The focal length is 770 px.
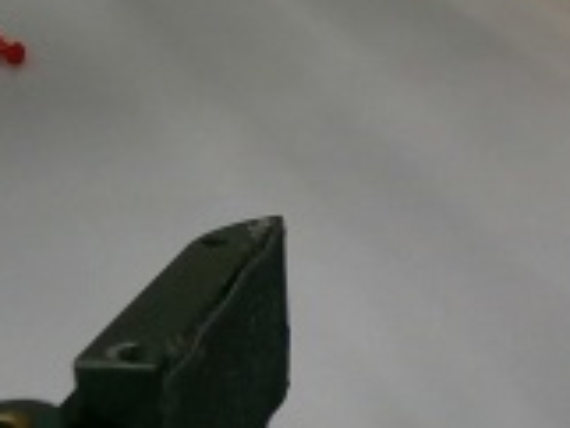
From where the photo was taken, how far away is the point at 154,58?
26.4cm

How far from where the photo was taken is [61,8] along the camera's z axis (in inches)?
11.46

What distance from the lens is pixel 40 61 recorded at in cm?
27.4

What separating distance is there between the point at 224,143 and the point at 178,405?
0.166 meters

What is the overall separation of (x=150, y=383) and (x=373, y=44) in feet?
0.643

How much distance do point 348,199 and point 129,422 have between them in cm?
14.3

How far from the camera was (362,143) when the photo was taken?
0.223 m

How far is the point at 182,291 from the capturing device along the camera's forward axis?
0.280 feet

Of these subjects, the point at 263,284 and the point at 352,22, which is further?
the point at 352,22

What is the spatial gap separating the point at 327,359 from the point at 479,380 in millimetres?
36

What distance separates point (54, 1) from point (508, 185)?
0.180 meters

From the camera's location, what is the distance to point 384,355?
0.590 ft

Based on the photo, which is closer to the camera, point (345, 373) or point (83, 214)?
point (345, 373)

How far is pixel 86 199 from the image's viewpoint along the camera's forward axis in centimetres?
23.0

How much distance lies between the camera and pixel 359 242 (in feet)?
0.661

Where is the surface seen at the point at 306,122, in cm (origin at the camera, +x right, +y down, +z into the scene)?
(0.7, -2.7, 23.3)

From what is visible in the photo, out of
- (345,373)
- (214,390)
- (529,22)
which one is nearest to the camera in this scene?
(214,390)

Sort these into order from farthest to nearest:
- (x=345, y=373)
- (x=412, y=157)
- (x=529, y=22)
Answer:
(x=529, y=22), (x=412, y=157), (x=345, y=373)

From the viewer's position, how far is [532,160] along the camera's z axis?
0.678ft

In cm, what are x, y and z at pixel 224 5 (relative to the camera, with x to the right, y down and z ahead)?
(-1.9, -7.2, 27.6)

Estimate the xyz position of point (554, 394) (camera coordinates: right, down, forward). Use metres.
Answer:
(0.060, 0.041, 0.164)

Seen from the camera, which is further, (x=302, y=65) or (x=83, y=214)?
(x=302, y=65)

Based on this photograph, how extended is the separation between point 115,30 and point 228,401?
21.7 cm
